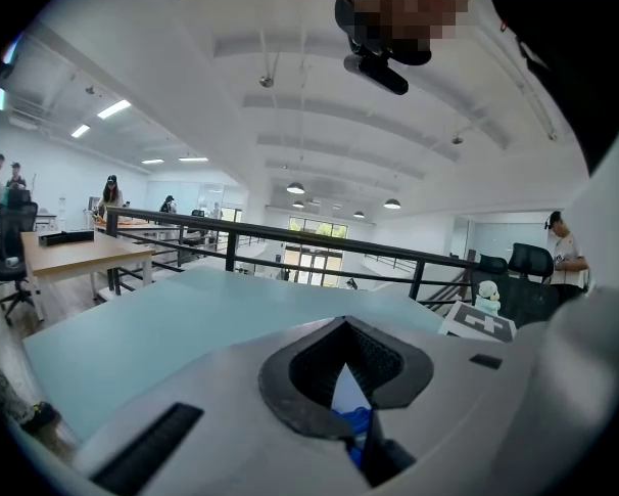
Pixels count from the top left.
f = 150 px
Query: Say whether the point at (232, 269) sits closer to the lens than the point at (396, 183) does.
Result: Yes
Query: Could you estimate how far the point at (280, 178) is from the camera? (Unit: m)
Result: About 5.90 meters
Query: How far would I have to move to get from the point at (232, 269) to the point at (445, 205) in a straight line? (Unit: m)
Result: About 5.21 meters
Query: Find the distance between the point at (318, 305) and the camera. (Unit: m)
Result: About 0.58 meters
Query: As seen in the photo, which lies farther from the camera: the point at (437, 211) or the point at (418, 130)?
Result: The point at (437, 211)
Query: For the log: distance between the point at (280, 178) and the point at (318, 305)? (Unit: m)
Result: About 6.27 meters
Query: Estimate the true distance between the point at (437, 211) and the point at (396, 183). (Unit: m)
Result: About 1.93 meters
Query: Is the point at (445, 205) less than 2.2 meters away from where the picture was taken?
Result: No
